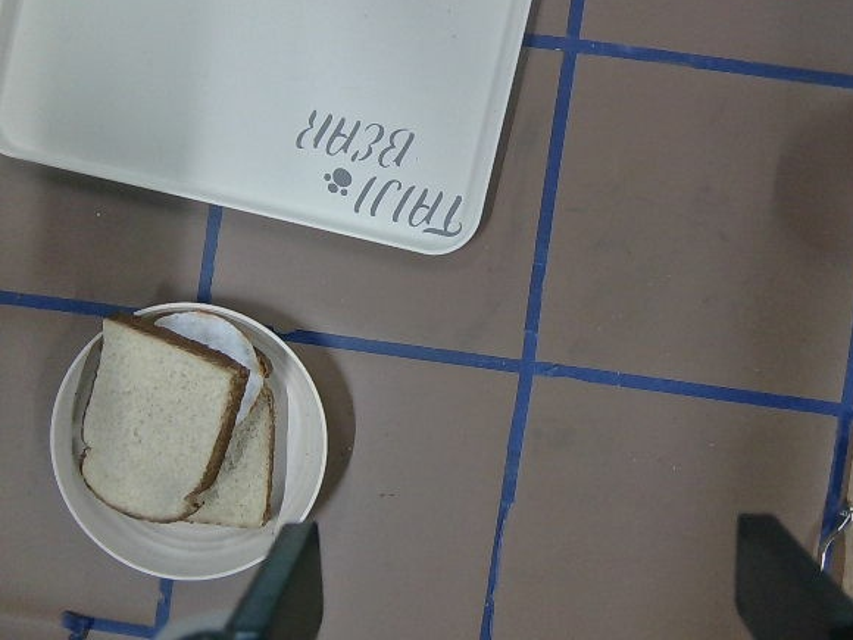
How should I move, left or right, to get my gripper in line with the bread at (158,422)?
left

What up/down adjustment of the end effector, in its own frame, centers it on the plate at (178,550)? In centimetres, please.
down 17.0

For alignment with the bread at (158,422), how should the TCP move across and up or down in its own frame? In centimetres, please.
left 23.1, down 6.4

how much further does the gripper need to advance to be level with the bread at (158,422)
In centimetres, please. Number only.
30.7

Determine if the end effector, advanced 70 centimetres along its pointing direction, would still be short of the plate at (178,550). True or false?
False.

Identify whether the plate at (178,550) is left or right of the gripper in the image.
left

